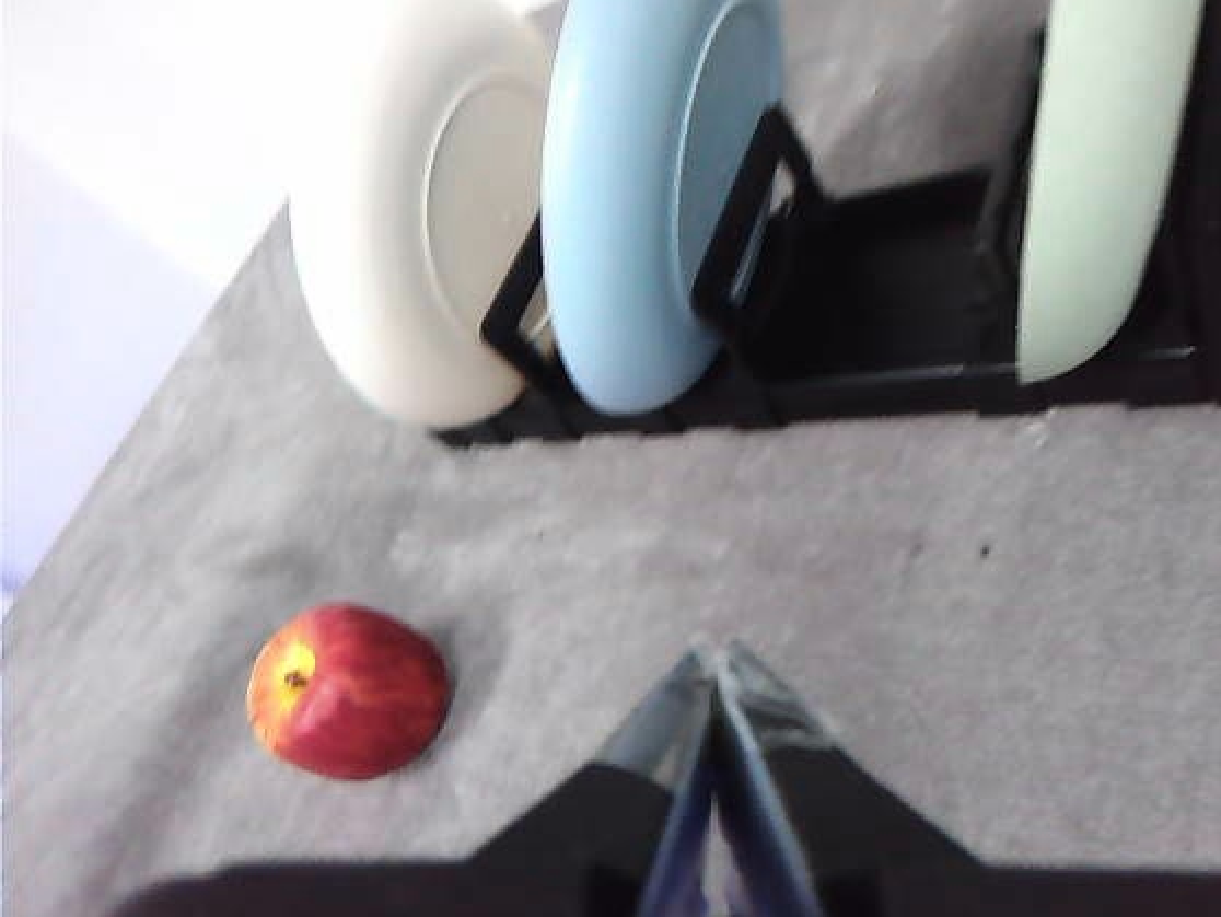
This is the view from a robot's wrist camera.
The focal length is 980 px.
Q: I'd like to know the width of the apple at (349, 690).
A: I'd say 8.1 centimeters.
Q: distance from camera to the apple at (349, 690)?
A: It's roughly 38.9 centimeters from the lens.
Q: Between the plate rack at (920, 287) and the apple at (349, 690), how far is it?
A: It's about 28.1 centimeters.
